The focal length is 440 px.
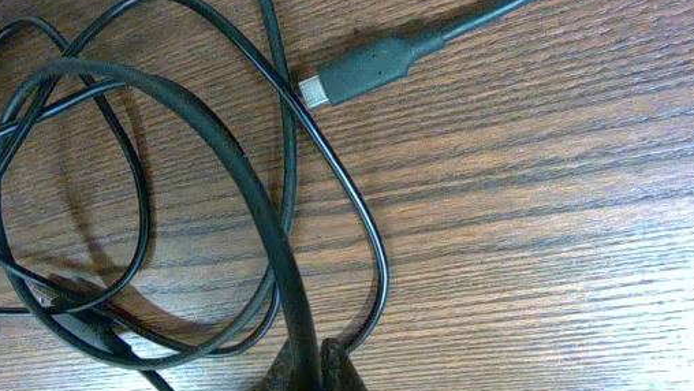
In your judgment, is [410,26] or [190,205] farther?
[190,205]

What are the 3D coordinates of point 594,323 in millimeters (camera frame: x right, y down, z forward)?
(71, 37, 132)

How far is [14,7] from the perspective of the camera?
154mm

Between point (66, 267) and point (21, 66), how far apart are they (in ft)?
0.259

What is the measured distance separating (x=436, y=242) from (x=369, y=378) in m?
0.053

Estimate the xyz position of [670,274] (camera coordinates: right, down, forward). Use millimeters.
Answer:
(87, 21, 125)

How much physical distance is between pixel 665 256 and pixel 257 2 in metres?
0.137

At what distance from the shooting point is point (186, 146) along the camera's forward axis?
0.149m

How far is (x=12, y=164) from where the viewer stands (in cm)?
16.6

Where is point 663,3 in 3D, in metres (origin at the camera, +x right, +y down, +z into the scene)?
(0.078, -0.047, 0.114)

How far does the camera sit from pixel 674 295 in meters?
0.126

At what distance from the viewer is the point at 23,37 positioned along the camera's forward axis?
15.5 cm

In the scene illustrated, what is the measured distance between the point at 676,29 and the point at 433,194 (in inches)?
2.83

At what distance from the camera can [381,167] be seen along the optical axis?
136mm

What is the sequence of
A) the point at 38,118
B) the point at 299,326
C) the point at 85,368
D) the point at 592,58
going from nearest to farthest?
the point at 299,326 < the point at 592,58 < the point at 38,118 < the point at 85,368

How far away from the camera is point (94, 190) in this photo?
0.525ft

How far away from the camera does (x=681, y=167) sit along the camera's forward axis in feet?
0.393

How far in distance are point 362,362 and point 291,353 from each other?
0.076 m

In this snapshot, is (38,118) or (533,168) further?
(38,118)

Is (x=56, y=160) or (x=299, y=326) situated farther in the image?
(x=56, y=160)

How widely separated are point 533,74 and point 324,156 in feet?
0.203

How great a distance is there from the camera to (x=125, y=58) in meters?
0.147

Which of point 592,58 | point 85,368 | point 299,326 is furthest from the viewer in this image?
point 85,368
